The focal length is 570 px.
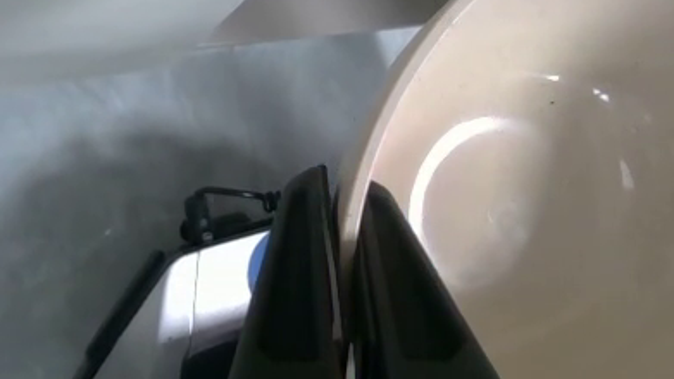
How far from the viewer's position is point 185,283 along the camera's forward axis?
512mm

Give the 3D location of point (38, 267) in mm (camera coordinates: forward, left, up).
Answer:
(654, 365, -96)

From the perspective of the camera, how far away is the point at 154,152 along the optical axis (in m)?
0.730

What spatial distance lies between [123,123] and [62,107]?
0.243 ft

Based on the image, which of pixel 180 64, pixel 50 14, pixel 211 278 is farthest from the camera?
pixel 180 64

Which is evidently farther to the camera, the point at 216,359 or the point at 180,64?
the point at 180,64

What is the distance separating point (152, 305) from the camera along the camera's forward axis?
501 millimetres

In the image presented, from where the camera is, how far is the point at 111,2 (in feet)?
1.145

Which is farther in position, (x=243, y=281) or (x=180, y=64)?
(x=180, y=64)

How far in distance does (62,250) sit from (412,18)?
0.549 metres

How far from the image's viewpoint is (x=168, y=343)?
0.511m

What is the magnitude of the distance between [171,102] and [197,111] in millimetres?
37

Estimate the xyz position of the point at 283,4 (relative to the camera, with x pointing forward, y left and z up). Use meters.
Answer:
(0.675, 0.065, 0.219)

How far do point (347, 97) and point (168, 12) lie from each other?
502 mm

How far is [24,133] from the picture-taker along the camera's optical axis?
0.645 m

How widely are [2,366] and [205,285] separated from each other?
1.069 ft

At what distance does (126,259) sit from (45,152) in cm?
16.6

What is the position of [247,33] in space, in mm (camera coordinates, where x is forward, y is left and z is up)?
(667, 108, 184)

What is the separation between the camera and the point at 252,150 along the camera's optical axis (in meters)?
0.808

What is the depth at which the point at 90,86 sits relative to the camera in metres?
0.686

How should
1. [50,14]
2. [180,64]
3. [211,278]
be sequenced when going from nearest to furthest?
[50,14] → [211,278] → [180,64]

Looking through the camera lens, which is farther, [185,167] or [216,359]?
[185,167]

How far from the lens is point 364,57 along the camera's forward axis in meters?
0.903
